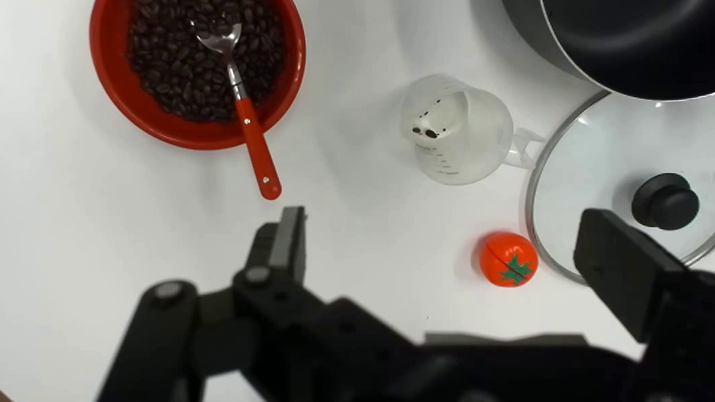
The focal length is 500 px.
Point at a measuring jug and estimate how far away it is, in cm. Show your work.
Location: (454, 140)
Edges: (448, 183), (486, 90)
Size in the image = sqrt((486 - 448)^2 + (183 - 90)^2) = 100 px
Physical size: about 8.4 cm
Distance from the camera = focal length * physical size / size in the image = 500 * 8.4 / 100 = 42.0 cm
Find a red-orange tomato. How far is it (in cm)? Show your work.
Location: (509, 261)
Edges: (477, 259), (538, 259)
Size in the image = 538 - 477 = 61 px
Physical size: about 6.1 cm
Distance from the camera = focal length * physical size / size in the image = 500 * 6.1 / 61 = 50.0 cm
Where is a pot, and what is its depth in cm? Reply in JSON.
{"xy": [517, 12], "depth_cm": 40.2}
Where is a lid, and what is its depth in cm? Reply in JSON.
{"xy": [589, 173], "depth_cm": 53.0}
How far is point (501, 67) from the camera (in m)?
0.48
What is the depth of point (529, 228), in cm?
54.6
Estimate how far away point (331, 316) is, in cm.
9.4
